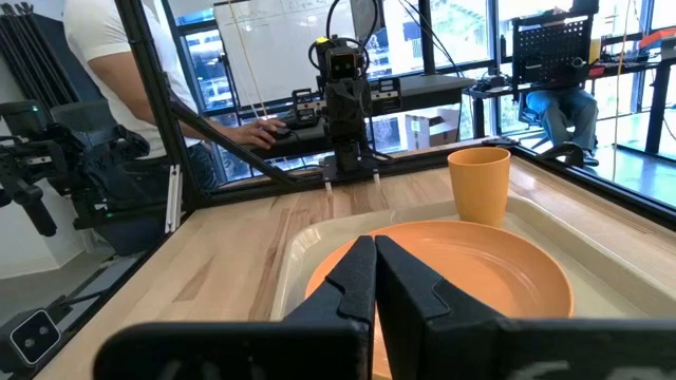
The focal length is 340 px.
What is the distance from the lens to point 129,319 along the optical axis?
0.418m

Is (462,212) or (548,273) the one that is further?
(462,212)

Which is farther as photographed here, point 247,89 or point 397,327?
point 247,89

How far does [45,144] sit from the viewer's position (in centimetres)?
69.5

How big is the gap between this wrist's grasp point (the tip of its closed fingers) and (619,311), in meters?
0.316

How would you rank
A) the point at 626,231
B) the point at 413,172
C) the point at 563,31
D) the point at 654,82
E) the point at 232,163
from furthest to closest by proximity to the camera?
the point at 654,82 → the point at 563,31 → the point at 232,163 → the point at 413,172 → the point at 626,231

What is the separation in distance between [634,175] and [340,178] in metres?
2.920

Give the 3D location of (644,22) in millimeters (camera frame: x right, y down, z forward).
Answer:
(2575, -1452, 2907)

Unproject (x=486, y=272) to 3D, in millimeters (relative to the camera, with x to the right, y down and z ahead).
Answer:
(157, 89, 375)

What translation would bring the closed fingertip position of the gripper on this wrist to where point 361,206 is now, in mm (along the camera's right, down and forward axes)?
(23, 8, 526)

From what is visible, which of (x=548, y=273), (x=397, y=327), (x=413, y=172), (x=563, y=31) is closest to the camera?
(x=397, y=327)

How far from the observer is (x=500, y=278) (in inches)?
14.31

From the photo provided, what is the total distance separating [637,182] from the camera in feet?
8.229

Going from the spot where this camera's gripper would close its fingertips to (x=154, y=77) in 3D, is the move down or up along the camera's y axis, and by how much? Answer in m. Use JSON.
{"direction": "up", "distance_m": 0.245}

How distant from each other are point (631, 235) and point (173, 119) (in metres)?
0.786

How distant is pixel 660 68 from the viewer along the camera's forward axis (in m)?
2.448

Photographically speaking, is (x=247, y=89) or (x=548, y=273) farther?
(x=247, y=89)

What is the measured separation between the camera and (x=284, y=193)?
2.534 feet

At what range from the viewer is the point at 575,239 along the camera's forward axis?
1.270 feet

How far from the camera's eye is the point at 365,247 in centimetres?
9.4

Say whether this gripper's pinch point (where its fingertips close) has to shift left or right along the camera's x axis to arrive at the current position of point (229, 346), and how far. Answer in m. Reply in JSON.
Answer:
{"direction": "left", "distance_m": 0.022}

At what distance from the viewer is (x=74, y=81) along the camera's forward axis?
247.9 centimetres

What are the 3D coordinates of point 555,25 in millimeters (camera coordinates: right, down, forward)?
(1377, -1085, 2210)

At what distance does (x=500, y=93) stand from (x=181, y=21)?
3001 mm

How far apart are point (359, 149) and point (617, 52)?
2.821 m

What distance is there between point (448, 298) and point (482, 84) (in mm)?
2838

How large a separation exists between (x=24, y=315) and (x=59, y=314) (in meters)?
0.042
